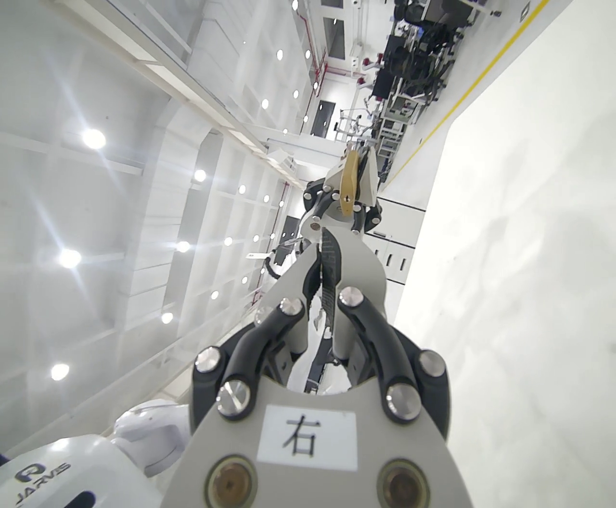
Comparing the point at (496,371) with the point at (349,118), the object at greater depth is the point at (349,118).
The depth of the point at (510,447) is 0.18 metres.
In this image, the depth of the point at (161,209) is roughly 3.43 metres.
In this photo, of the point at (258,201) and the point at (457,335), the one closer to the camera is the point at (457,335).
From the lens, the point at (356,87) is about 5.67 metres away.
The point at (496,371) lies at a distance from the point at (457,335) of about 0.09 metres.
